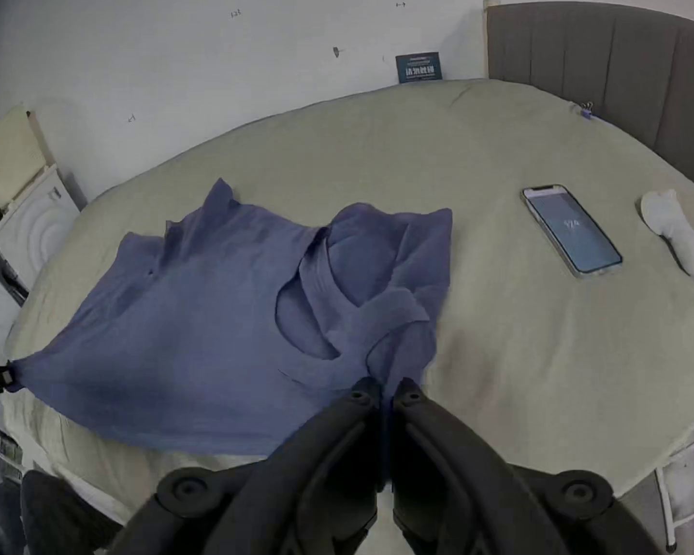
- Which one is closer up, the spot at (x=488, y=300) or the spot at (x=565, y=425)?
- The spot at (x=565, y=425).
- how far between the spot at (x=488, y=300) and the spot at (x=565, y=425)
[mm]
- 123 millimetres.
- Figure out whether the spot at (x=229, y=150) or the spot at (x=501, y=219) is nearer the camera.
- The spot at (x=501, y=219).
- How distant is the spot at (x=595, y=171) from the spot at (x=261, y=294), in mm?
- 475 millimetres.
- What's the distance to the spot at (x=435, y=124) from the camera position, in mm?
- 476 millimetres.
